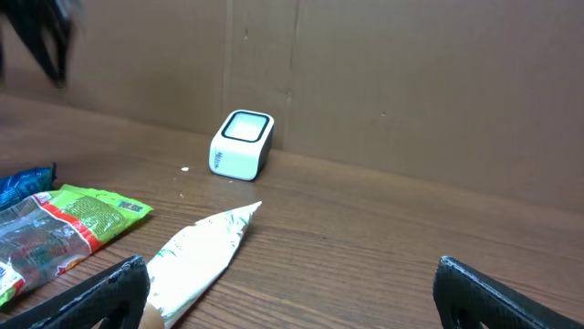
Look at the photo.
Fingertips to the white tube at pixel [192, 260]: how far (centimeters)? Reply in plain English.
The Euclidean distance from the gripper fingertips to the white tube at pixel [192, 260] is 23.0 centimeters.
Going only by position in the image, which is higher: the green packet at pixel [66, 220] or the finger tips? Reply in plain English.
The green packet at pixel [66, 220] is higher in the image.
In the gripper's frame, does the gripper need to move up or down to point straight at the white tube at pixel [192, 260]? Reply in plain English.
In gripper coordinates, the vertical direction toward the white tube at pixel [192, 260] is down.
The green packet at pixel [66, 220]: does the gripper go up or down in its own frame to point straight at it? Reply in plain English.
In the tool frame, the vertical direction toward the green packet at pixel [66, 220] is down.
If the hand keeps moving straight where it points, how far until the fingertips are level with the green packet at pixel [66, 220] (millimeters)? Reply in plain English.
Along the tool axis, the green packet at pixel [66, 220] sits beyond the tool tip by 196 millimeters.
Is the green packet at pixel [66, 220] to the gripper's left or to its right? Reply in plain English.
The green packet at pixel [66, 220] lies to the gripper's left.
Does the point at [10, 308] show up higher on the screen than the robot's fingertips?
No.
